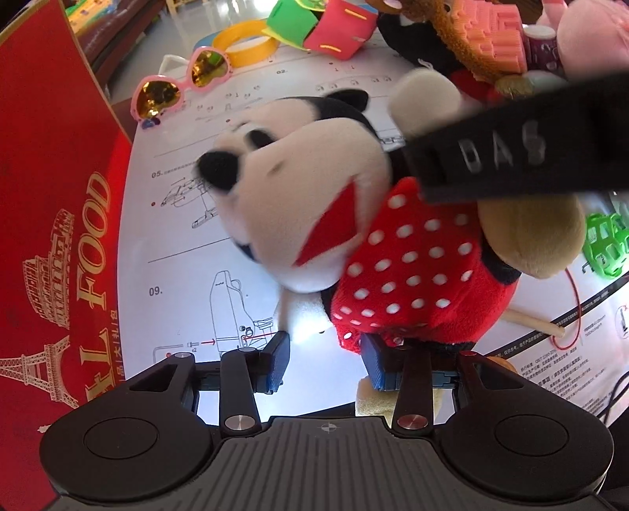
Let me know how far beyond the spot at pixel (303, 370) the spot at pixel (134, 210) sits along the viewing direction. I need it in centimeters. The spot at pixel (134, 210) is 4.3 centimeters farther back.
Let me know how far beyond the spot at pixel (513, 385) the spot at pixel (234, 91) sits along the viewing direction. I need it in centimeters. The spot at pixel (234, 91) is 18.5 centimeters farther back.
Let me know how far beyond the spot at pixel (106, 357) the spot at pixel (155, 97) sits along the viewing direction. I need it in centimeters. The spot at pixel (155, 97) is 6.9 centimeters farther back.
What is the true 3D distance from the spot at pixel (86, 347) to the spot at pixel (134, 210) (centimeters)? I'd say 12.3 centimeters.
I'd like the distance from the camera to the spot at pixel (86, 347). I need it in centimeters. About 13.8 centimeters from the camera.
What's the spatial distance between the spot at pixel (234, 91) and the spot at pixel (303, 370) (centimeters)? Roughly 26.9 centimeters in a straight line.
